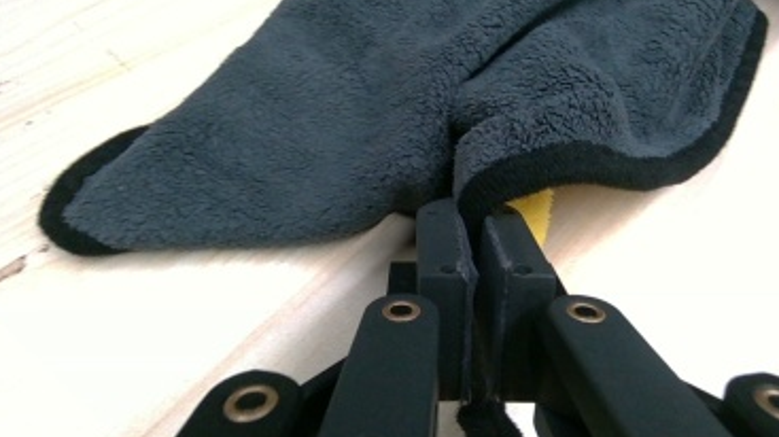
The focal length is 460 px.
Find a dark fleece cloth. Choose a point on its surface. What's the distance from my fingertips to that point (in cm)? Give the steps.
Where the fingertips would meet: pixel (463, 236), depth ≈ 11.4 cm
Dark fleece cloth: pixel (557, 62), depth ≈ 14.2 cm
Forward = object depth - fingertip depth = 14.2 - 11.4 = 2.8 cm
Right of the fingertips ≈ 3.1 cm
Down from the fingertips ≈ -5.2 cm
Distance = sqrt(forward^2 + right^2 + down^2) = sqrt(2.8^2 + 3.1^2 + (-5.2)^2) = 6.7 cm
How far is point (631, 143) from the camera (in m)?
0.150
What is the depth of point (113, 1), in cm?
21.7
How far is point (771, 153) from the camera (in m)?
0.203
